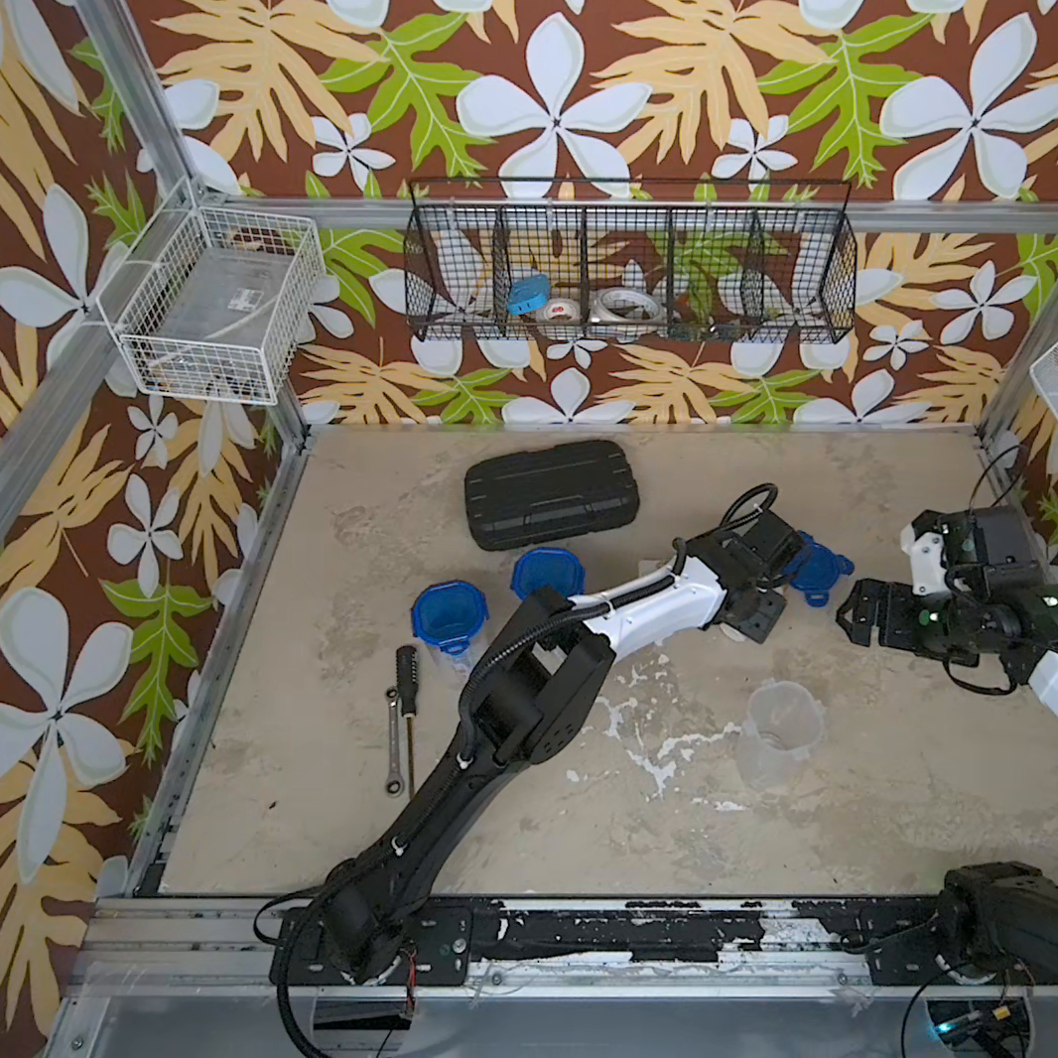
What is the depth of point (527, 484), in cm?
109.0
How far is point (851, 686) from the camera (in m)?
0.94
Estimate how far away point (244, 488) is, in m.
1.12
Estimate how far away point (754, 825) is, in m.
0.84
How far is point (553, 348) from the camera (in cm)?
115.2
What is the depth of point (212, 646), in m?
1.03
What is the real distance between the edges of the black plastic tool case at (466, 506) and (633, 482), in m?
0.25
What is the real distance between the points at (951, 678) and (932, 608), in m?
0.06
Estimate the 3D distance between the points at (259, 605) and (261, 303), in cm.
41.8
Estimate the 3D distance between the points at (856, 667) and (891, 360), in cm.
50.8
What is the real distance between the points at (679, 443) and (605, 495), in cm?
22.3
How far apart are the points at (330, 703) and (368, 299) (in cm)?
57.6
